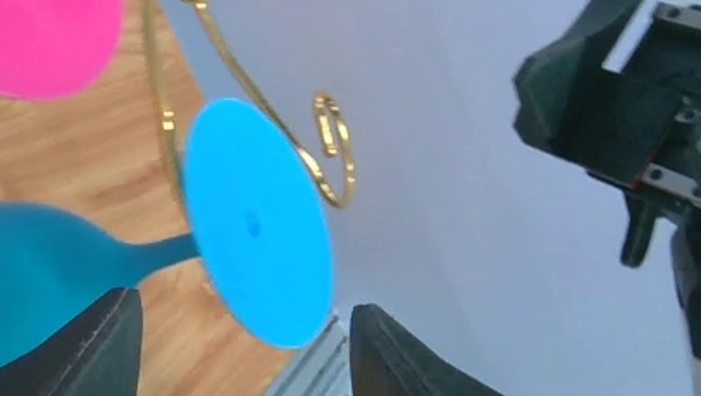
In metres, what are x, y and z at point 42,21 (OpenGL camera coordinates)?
(-0.067, 0.038, -0.154)

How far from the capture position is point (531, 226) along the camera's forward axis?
85.8 cm

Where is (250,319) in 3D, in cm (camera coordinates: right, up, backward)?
(-2.6, -3.1, -19.0)

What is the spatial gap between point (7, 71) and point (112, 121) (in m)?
0.579

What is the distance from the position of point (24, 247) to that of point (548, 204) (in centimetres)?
68.9

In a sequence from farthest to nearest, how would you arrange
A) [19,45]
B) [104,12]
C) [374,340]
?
[104,12] → [19,45] → [374,340]

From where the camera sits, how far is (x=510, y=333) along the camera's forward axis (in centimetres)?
90.3

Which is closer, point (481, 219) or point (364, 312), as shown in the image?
point (364, 312)

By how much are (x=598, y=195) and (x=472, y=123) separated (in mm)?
151

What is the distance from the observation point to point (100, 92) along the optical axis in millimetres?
691

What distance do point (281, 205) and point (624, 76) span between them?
22.6 cm

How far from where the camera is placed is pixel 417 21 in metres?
0.831

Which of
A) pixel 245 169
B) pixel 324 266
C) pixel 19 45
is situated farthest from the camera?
pixel 324 266

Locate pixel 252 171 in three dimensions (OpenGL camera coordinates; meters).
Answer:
(-0.029, 0.008, -0.213)

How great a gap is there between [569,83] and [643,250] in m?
0.162

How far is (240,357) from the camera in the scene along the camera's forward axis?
2.470 feet

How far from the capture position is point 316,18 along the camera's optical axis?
86.4cm

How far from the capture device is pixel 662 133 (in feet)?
1.205

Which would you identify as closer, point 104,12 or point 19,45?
point 19,45

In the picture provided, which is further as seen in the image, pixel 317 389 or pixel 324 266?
pixel 317 389

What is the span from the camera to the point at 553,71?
336 mm

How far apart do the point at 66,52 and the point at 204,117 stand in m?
0.047

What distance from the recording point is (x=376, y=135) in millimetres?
882
